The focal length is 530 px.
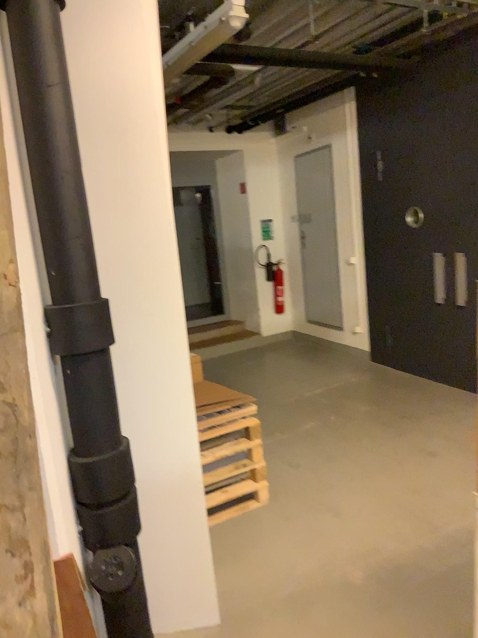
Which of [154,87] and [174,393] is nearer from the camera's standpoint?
[154,87]

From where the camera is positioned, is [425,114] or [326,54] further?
[425,114]

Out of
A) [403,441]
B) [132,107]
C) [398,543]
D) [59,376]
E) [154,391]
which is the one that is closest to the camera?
[59,376]

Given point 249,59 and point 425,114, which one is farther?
point 425,114

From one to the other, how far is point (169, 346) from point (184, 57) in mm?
2142

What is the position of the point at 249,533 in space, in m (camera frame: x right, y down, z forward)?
(0.06, 1.17, 2.79)

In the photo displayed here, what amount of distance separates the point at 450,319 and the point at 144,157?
141 inches

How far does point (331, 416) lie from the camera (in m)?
4.32

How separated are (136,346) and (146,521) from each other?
0.71 metres

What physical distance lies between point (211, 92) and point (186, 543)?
4.03 m

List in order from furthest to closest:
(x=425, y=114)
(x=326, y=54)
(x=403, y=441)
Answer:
(x=425, y=114) → (x=326, y=54) → (x=403, y=441)

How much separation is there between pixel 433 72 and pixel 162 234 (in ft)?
11.8

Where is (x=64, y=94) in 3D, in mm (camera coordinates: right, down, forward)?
(-497, -623, 1518)

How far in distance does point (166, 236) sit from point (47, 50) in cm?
70

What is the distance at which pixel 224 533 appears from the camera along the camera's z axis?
281 centimetres

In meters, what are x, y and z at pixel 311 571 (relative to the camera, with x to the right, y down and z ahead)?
(0.34, 1.20, 2.45)

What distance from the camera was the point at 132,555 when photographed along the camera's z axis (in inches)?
67.8

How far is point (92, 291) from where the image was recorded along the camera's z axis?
1.62 m

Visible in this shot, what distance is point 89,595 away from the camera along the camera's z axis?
1770mm

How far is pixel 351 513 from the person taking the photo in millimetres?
2883

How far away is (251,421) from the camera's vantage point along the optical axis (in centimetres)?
303

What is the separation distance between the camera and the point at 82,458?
1652 mm

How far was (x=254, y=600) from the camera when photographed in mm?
2289
